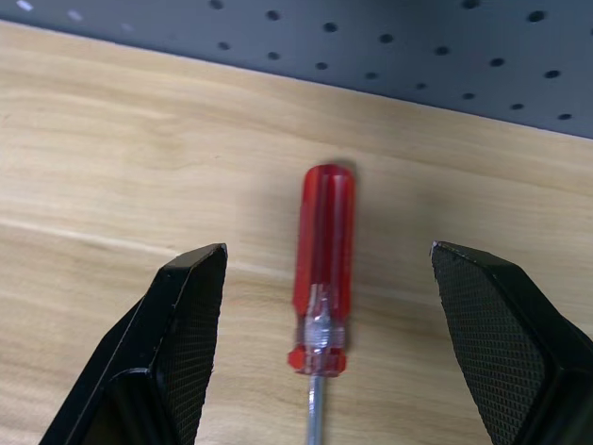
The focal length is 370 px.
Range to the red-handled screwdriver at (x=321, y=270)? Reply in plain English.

The camera sees the red-handled screwdriver at (x=321, y=270) at a depth of 15.1 centimetres.

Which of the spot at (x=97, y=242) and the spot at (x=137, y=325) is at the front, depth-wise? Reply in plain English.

Between the spot at (x=137, y=325) and the spot at (x=97, y=242), the nearer to the camera turns out to be the spot at (x=137, y=325).

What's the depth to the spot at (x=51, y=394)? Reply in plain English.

The spot at (x=51, y=394) appears at a camera distance of 15.3 centimetres.

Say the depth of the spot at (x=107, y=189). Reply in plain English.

The spot at (x=107, y=189) sits 17.9 centimetres from the camera.

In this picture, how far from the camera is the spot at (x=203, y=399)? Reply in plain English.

Relative to the camera, the spot at (x=203, y=399) sits at a depth of 7.9 centimetres.

